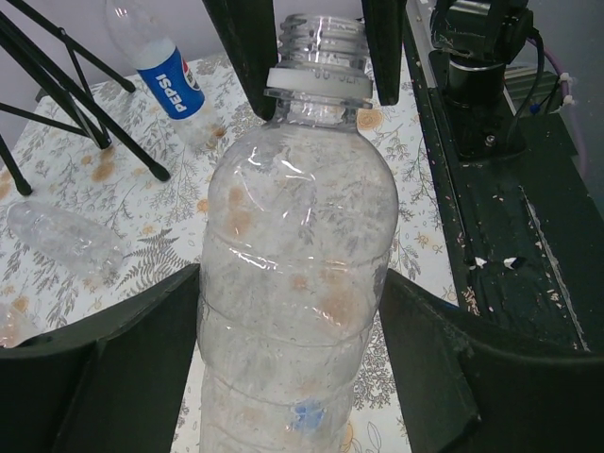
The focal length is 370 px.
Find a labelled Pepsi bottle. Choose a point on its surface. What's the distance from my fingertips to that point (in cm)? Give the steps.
Where the fingertips would meet: pixel (291, 274), depth ≈ 14.9 cm
Labelled Pepsi bottle: pixel (137, 33), depth ≈ 38.9 cm
Forward = object depth - fingertip depth = 38.9 - 14.9 = 24.0 cm
Right of the fingertips ≈ -16.6 cm
Down from the fingertips ≈ -22.7 cm
Total distance = √(forward² + right² + down²) = √(24.0² + (-16.6)² + (-22.7)²) = 37.0 cm
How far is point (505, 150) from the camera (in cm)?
40.3
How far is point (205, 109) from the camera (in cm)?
49.1
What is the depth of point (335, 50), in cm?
9.9
